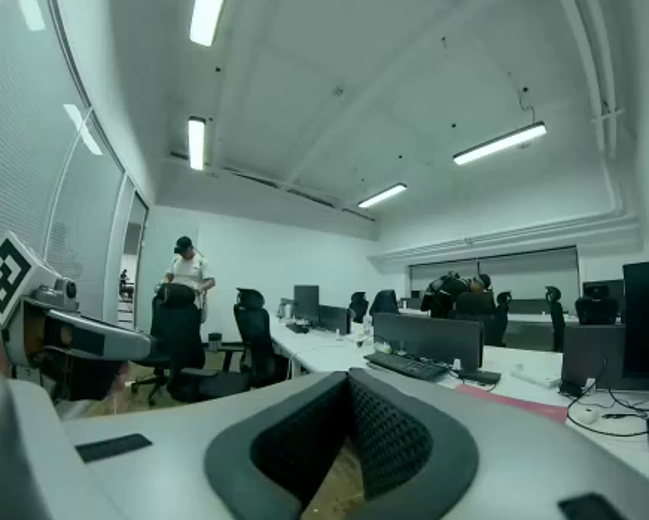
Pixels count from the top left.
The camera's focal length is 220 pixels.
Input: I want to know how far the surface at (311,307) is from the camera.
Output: approximately 2.3 m
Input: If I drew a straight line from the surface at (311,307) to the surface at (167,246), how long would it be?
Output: approximately 3.0 m
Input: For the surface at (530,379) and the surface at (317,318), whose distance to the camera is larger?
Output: the surface at (317,318)
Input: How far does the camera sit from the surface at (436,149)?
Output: approximately 3.1 m
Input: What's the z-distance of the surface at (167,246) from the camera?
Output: approximately 3.6 m
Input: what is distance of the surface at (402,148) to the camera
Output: approximately 3.3 m
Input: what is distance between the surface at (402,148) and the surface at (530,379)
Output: approximately 3.5 m
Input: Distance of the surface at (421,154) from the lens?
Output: approximately 3.3 m
